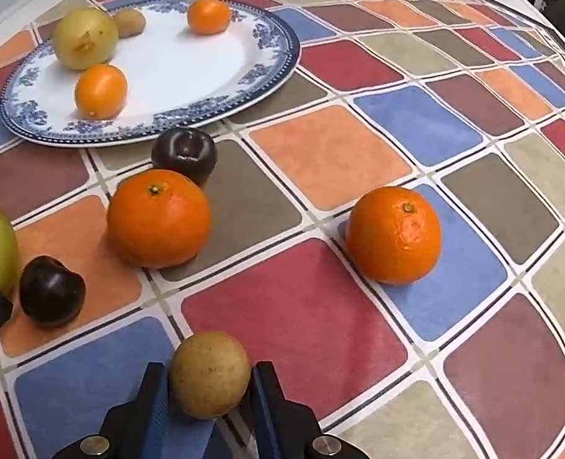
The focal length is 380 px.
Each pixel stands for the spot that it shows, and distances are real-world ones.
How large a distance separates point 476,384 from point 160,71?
0.255 metres

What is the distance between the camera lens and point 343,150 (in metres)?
0.204

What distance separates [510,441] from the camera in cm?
12.0

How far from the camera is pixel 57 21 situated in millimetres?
318

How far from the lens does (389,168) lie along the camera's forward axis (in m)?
0.199

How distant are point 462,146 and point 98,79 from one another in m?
0.221

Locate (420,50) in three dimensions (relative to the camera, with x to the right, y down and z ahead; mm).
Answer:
(128, -159, 299)

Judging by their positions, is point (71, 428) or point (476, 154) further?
point (476, 154)

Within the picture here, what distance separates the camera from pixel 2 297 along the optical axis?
0.364 ft

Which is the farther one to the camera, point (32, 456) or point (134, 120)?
point (134, 120)

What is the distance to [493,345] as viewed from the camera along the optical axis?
14.5 cm

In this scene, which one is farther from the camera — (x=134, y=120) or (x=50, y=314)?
(x=134, y=120)

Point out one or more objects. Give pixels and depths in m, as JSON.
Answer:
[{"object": "small brown fruit", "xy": [209, 382], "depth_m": 0.102}]

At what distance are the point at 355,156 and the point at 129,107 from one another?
13.4 centimetres

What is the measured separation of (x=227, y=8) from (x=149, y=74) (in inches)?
3.59

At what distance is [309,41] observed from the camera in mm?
282

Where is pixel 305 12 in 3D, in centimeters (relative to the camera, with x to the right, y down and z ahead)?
(3.0, -20.7, 32.3)

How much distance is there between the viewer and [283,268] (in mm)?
157
